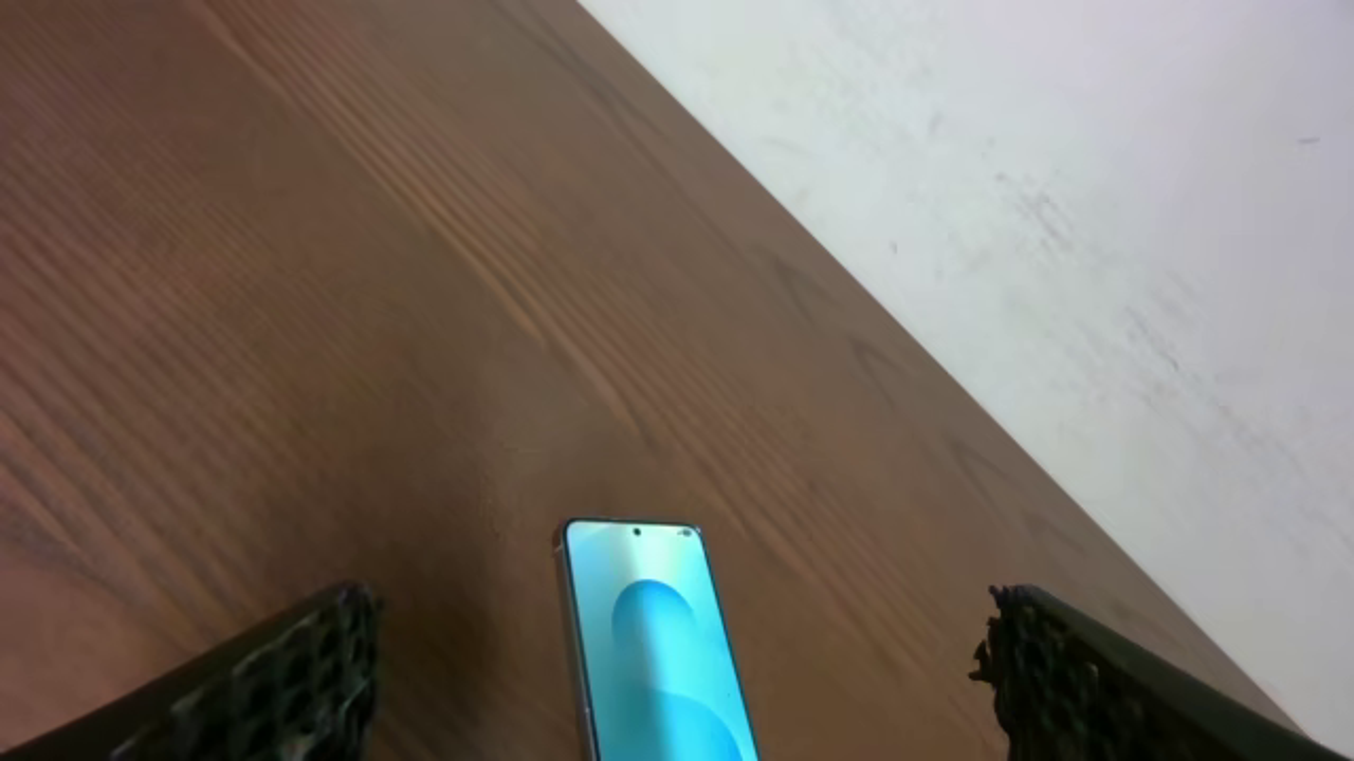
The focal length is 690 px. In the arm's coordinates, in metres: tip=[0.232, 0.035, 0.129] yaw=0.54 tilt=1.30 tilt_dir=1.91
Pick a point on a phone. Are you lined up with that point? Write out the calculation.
Phone: pixel (656, 675)
Where the gripper would land if it went straight down: below the picture
Error right in the picture ≈ 0.088 m
Error up in the picture ≈ 0.056 m
Picture right, in the arm's axes = (cos(yaw), sin(yaw)) = (cos(0.54), sin(0.54)) = (0.858, 0.514)
Picture up, in the arm's axes = (-sin(yaw), cos(yaw)) = (-0.514, 0.858)
Move = error right × picture right + error up × picture up = 0.088 × (0.858, 0.514) + 0.056 × (-0.514, 0.858) = (0.047, 0.093) m
Target = tip + move = (0.232, 0.035) + (0.047, 0.093) = (0.279, 0.128) m
Length of the move = √(0.047² + 0.093²) = 0.104 m
Lined up (within 0.02 m)? 0.104 ≥ 0.02, so no
